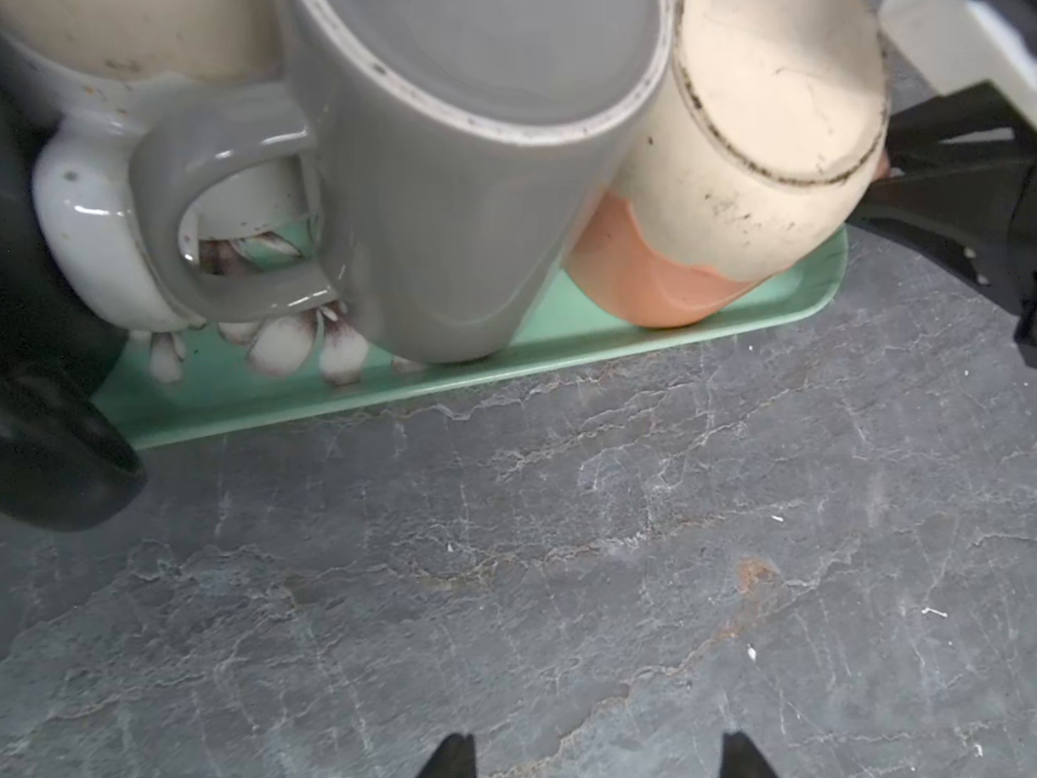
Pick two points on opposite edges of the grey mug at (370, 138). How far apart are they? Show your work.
Actual size ≈ 9.5 cm
Edge pixels: (144, 138), (631, 138)
Apparent size = 631 − 144 = 487 px
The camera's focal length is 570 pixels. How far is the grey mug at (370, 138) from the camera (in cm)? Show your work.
Depth = focal length × actual size ÷ apparent size = 570 × 9.5 ÷ 487 = 11.1 cm
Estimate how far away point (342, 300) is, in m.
0.182
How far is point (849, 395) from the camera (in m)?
0.273
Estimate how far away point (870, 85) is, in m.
0.162
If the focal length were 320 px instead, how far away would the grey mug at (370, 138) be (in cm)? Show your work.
Depth = focal length × actual size ÷ apparent size = 320 × 9.5 ÷ 487 = 6.2 cm
